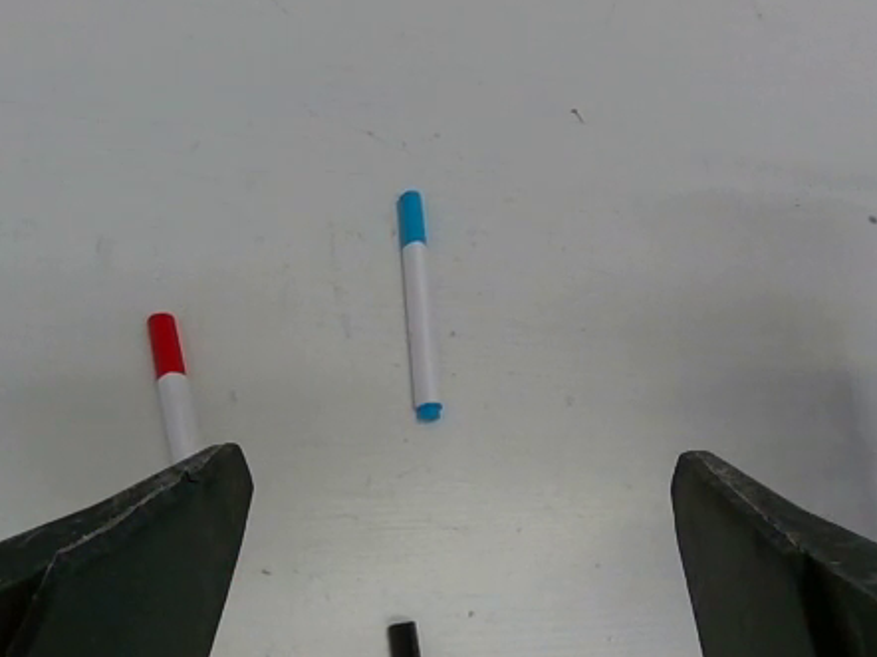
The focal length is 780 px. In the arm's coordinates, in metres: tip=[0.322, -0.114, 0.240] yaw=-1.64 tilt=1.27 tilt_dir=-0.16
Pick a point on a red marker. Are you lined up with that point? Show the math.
Red marker: at (163, 330)
Going straight down, the gripper lands at: (335, 589)
Gap right in the picture ≈ -0.087 m
Gap up in the picture ≈ 0.111 m
Picture right, in the arm's axes = (cos(yaw), sin(yaw)) = (cos(-1.64), sin(-1.64)) = (-0.069, -0.998)
Picture up, in the arm's axes = (-sin(yaw), cos(yaw)) = (0.998, -0.069)
Move = gap right · picture right + gap up · picture up = -0.087 · (-0.069, -0.998) + 0.111 · (0.998, -0.069) = (0.117, 0.079) m
Target = tip + move = (0.322, -0.114) + (0.117, 0.079) = (0.439, -0.035) m
Distance to move = √(0.117² + 0.079²) = 0.141 m
Lined up (within 0.02 m)? 0.141 ≥ 0.02, so no
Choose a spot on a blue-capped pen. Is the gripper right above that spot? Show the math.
Blue-capped pen: at (427, 401)
Going straight down, the gripper lands at: (335, 589)
Gap right in the picture ≈ 0.036 m
Gap up in the picture ≈ 0.088 m
Picture right, in the arm's axes = (cos(yaw), sin(yaw)) = (cos(-1.64), sin(-1.64)) = (-0.069, -0.998)
Picture up, in the arm's axes = (-sin(yaw), cos(yaw)) = (0.998, -0.069)
Move = gap right · picture right + gap up · picture up = 0.036 · (-0.069, -0.998) + 0.088 · (0.998, -0.069) = (0.085, -0.042) m
Target = tip + move = (0.322, -0.114) + (0.085, -0.042) = (0.407, -0.156) m
Distance to move = √(0.085² + (-0.042)²) = 0.095 m
Lined up (within 0.02 m)? 0.095 ≥ 0.02, so no
